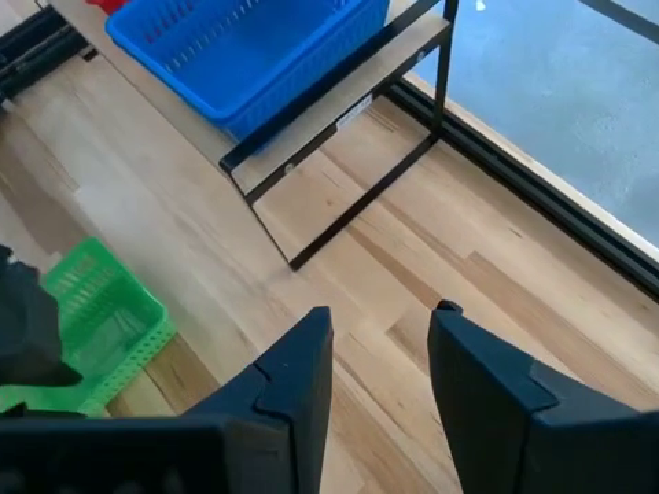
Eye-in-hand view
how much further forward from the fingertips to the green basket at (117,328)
268 mm.

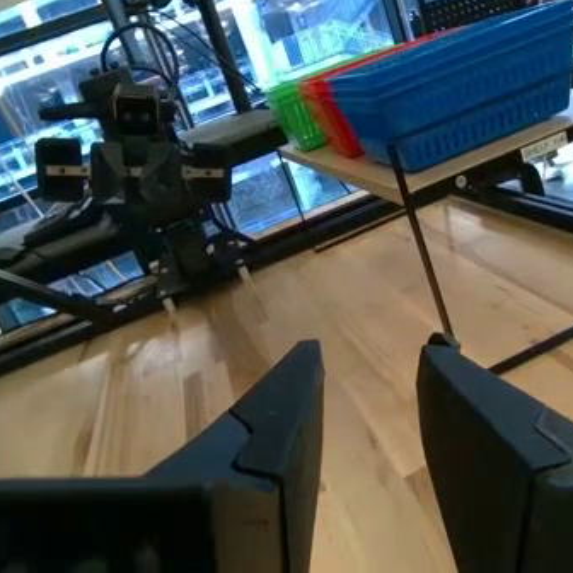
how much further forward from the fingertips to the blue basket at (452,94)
270 mm.

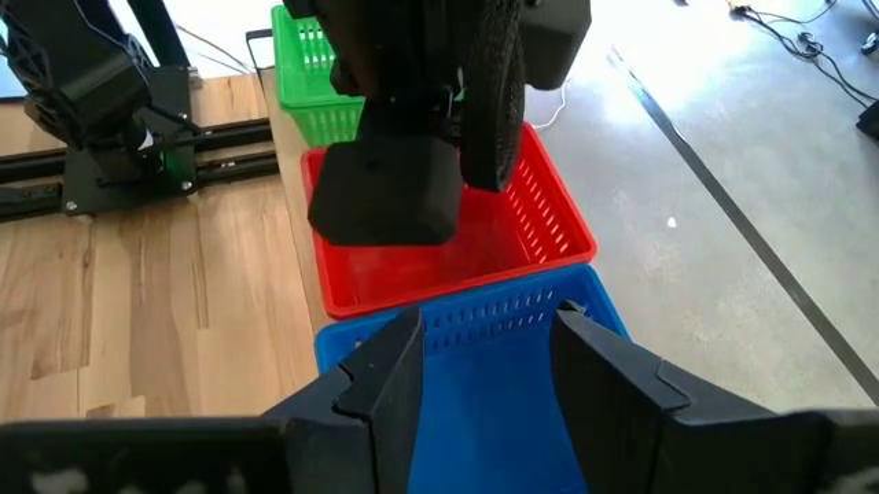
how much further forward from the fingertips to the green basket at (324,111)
255 mm.

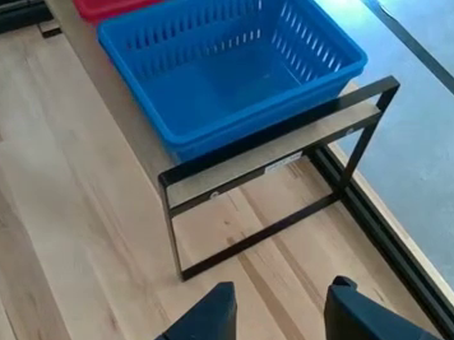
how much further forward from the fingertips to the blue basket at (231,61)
283 mm.

